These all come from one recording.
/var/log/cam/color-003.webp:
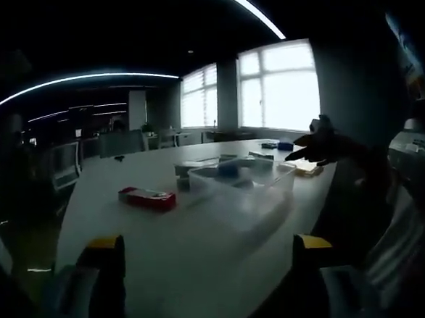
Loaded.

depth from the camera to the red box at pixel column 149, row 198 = 0.30 m
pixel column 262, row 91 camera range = 2.68 m
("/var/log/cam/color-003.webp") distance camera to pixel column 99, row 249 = 0.07 m
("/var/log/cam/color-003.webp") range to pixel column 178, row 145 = 3.78 m
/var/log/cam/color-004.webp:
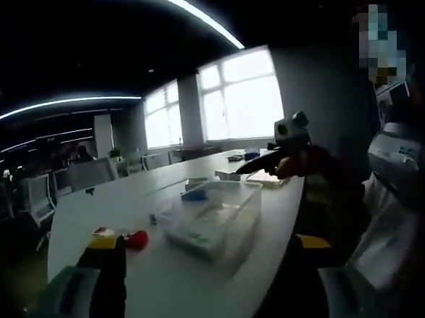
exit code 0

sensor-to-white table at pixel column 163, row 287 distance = 0.16 m
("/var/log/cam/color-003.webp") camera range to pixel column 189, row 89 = 4.52 m
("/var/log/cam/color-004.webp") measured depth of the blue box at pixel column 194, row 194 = 0.42 m
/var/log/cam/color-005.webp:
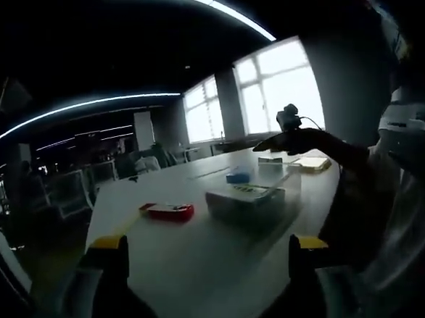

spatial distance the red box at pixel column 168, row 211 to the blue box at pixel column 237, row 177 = 0.29 m
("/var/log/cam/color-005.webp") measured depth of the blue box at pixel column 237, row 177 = 0.53 m
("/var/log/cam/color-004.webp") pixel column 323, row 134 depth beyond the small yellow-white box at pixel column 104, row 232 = 1.63 m
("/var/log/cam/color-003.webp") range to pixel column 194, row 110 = 4.47 m
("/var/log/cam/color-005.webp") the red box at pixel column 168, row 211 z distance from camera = 0.32 m
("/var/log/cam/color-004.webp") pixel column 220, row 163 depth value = 1.22 m
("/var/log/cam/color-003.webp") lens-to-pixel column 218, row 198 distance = 0.27 m
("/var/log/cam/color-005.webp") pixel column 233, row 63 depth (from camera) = 3.03 m
